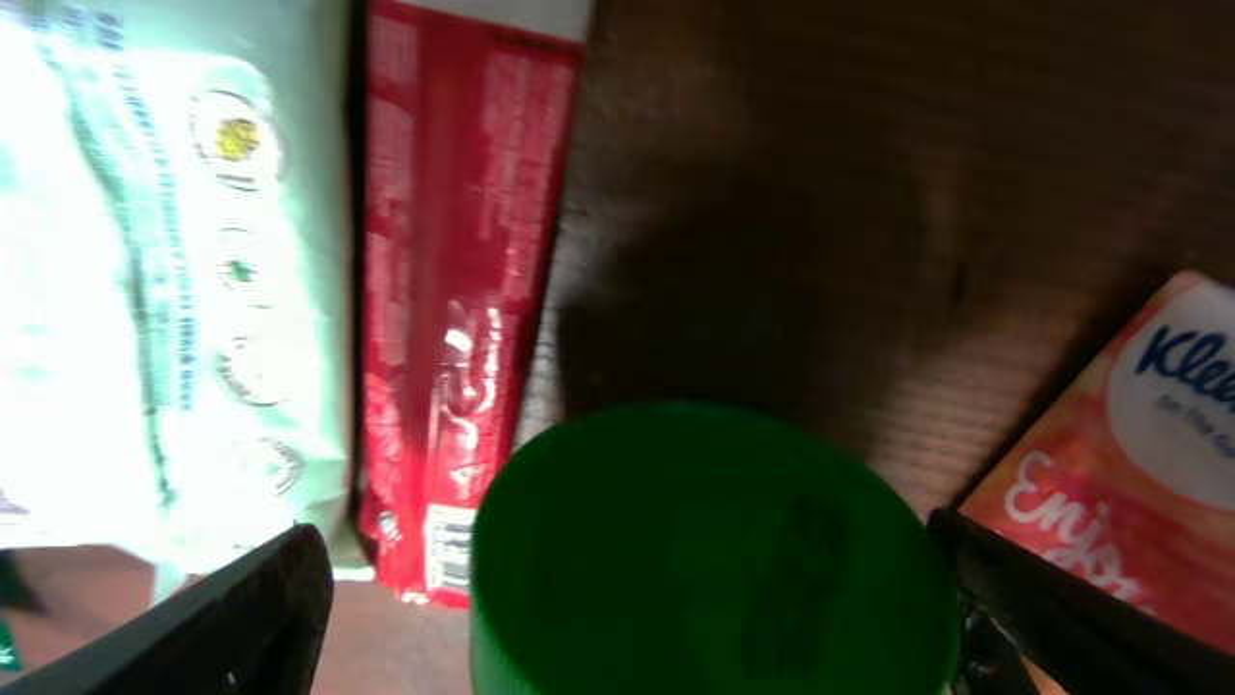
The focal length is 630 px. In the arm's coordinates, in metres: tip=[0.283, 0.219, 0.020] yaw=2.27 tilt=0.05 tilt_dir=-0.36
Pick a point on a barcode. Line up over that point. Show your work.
Barcode: at (448, 520)
Where the gripper would land: (619, 447)
Offset right in the image ≈ -0.032 m
Offset up in the image ≈ -0.011 m
Image right, in the arm's axes = (cos(yaw), sin(yaw)) = (cos(2.27), sin(2.27)) = (-0.644, 0.765)
Image up, in the arm's axes = (-sin(yaw), cos(yaw)) = (-0.765, -0.644)
Move = offset right × image right + offset up × image up = -0.032 × (-0.644, 0.765) + (-0.011) × (-0.765, -0.644) = (0.029, -0.017) m
Goal = tip + move = (0.283, 0.219) + (0.029, -0.017) = (0.312, 0.202) m
Length of the move = √(0.029² + (-0.017)²) = 0.034 m
Lined up already (within 0.02 m)? 0.034 ≥ 0.02, so no
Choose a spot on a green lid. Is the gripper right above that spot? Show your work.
Green lid: at (705, 556)
Where the gripper would land: (619, 447)
Offset right in the image ≈ 0.012 m
Offset up in the image ≈ 0.012 m (measured in the arm's xy plane; from this camera angle, the point appears below the landing spot)
Image right, in the arm's axes = (cos(yaw), sin(yaw)) = (cos(2.27), sin(2.27)) = (-0.644, 0.765)
Image up, in the arm's axes = (-sin(yaw), cos(yaw)) = (-0.765, -0.644)
Move = offset right × image right + offset up × image up = 0.012 × (-0.644, 0.765) + 0.012 × (-0.765, -0.644) = (-0.017, 0.001) m
Goal = tip + move = (0.283, 0.219) + (-0.017, 0.001) = (0.266, 0.220) m
Length of the move = √((-0.017)² + 0.001²) = 0.017 m
Lined up (within 0.02 m)? 0.017 < 0.02, so yes
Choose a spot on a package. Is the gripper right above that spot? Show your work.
Package: at (473, 58)
Where the gripper would land: (619, 447)
Offset right in the image ≈ -0.020 m
Offset up in the image ≈ 0.071 m
Image right, in the arm's axes = (cos(yaw), sin(yaw)) = (cos(2.27), sin(2.27)) = (-0.644, 0.765)
Image up, in the arm's axes = (-sin(yaw), cos(yaw)) = (-0.765, -0.644)
Move = offset right × image right + offset up × image up = -0.020 × (-0.644, 0.765) + 0.071 × (-0.765, -0.644) = (-0.041, -0.061) m
Goal = tip + move = (0.283, 0.219) + (-0.041, -0.061) = (0.242, 0.158) m
Length of the move = √((-0.041)² + (-0.061)²) = 0.073 m
Lined up (within 0.02 m)? 0.073 ≥ 0.02, so no
